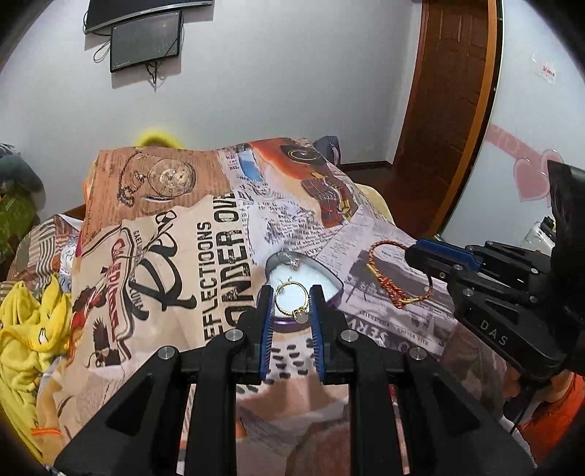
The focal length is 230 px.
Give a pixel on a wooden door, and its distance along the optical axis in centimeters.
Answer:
(446,110), 131.7 centimeters

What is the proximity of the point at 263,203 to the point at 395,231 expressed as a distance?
25.5cm

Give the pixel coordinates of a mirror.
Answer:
(530, 165)

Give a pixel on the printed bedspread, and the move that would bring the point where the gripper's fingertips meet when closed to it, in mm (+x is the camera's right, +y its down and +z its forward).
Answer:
[182,263], offset (-154, 3, 155)

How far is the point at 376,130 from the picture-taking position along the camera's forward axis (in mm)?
1829

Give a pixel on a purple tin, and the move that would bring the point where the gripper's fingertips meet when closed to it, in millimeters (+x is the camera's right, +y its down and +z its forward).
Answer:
[334,298], offset (47, 36, 115)

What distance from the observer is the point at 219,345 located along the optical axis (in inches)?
2.79

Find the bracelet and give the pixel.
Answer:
[395, 277]

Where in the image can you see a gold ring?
(293, 298)

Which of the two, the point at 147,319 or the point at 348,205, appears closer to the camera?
the point at 147,319

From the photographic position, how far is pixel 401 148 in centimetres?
191.0

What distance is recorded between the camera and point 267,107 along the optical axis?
128.3 cm

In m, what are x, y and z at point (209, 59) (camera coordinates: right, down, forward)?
(-0.473, -0.996, 0.912)

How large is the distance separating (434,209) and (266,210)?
1.793 meters

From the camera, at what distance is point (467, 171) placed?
0.893 m

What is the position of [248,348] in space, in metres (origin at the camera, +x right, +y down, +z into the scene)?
(-0.016, 0.041, 0.075)

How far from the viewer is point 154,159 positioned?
493 millimetres

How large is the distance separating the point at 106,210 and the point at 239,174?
0.394 m

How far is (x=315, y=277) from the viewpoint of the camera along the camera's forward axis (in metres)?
0.279

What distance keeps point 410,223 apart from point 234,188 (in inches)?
54.54

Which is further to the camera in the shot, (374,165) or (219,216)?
(374,165)

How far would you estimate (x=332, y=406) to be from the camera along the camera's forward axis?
0.555 ft

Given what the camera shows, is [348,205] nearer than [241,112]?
Yes
